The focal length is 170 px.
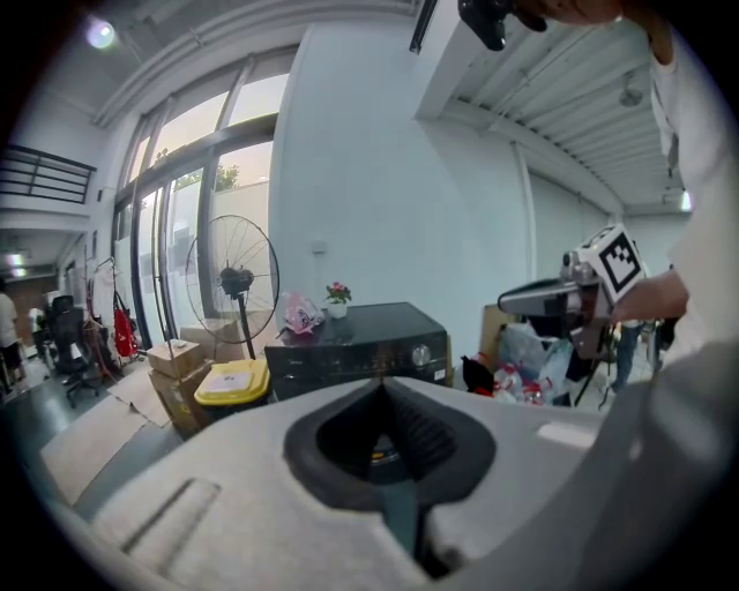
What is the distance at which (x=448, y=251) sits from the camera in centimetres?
127.1

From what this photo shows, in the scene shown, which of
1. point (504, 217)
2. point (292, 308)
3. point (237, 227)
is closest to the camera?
point (292, 308)

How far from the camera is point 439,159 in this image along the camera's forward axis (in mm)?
1176

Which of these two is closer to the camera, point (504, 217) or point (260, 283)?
point (260, 283)

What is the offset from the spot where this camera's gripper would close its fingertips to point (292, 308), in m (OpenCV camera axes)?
(-0.279, 0.001, 0.433)

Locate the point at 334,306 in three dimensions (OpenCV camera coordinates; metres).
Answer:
(-0.177, 0.063, 0.752)

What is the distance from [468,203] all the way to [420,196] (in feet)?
1.396

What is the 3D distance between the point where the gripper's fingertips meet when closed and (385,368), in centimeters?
43.2

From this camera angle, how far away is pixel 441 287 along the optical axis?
130.2 centimetres

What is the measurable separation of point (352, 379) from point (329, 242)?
0.948 meters

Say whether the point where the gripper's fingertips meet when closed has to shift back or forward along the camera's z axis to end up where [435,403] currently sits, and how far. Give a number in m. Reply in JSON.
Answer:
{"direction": "back", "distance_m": 0.041}

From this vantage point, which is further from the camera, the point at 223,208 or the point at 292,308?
the point at 223,208

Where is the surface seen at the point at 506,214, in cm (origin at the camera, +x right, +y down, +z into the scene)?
(121.4, -72.3, 130.2)

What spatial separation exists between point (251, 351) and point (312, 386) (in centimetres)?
83.8

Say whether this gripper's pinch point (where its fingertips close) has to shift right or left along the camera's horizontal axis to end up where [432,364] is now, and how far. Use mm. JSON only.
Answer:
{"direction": "right", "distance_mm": 180}

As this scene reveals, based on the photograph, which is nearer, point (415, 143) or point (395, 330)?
point (395, 330)

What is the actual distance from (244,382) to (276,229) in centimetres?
98.9

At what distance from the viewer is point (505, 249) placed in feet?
4.375

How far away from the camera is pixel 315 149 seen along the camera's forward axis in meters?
1.064

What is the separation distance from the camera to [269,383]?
77.0cm

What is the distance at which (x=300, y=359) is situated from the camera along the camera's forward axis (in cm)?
48.3

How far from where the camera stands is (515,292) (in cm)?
18.9

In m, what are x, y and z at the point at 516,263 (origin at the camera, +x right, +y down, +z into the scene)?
(1.338, -0.269, 1.365)

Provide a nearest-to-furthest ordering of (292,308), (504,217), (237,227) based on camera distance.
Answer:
(292,308), (237,227), (504,217)

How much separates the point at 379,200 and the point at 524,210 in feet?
4.889

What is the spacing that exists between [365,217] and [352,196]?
180mm

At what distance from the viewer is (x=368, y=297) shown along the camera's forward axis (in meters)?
1.252
